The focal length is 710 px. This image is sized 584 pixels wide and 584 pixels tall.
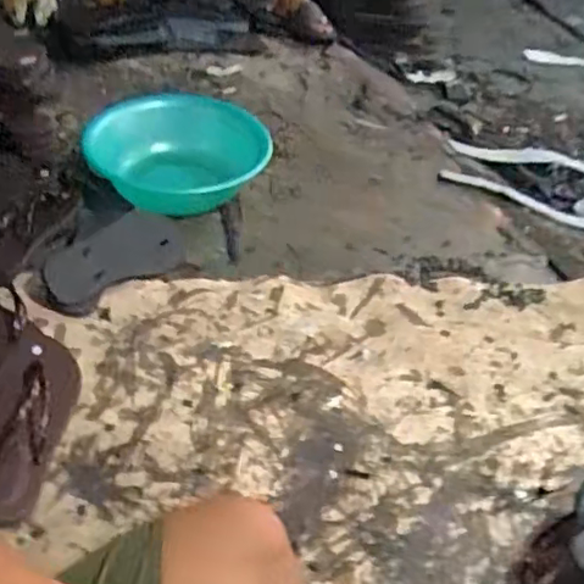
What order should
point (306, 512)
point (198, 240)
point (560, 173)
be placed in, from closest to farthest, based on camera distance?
point (306, 512) → point (198, 240) → point (560, 173)

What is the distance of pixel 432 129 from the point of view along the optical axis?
163.5cm

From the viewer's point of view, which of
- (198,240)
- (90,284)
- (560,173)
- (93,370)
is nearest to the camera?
(93,370)

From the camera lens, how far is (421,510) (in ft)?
2.657

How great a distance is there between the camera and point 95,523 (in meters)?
0.737

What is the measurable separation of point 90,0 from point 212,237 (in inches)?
44.37

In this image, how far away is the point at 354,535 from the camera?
0.772 m

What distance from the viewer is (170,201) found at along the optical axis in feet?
4.076

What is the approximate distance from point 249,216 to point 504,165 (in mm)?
620

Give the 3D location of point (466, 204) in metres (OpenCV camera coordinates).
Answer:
(0.330, -0.165, 1.392)

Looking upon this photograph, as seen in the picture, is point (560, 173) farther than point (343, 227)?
Yes

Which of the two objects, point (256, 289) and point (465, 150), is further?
point (465, 150)

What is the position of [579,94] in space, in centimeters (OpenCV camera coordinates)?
(76.4, -52.3, 199.1)

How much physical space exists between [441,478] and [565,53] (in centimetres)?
178.8

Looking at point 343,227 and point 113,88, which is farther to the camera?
point 113,88

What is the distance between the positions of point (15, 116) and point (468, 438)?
2.897 feet

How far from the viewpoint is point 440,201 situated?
1.391 meters

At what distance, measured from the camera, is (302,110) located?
1650 mm

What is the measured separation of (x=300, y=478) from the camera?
2.705ft

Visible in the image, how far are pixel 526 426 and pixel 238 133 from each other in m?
0.751

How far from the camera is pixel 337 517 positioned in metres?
0.790

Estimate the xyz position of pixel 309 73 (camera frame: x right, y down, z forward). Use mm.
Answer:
(38, -521, 1744)

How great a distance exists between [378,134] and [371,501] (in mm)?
978
